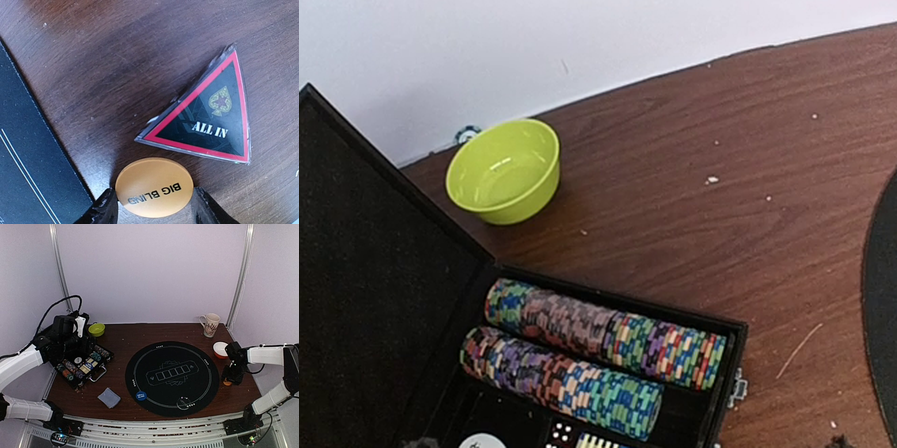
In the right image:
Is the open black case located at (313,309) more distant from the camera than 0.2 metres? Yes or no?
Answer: yes
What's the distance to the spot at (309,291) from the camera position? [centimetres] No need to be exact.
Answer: 26 centimetres
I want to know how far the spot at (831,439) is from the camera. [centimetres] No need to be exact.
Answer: 26 centimetres
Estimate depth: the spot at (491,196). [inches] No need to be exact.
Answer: 18 inches
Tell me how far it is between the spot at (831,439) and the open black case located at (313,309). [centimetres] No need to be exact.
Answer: 36 centimetres
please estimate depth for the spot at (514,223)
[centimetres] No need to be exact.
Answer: 44 centimetres
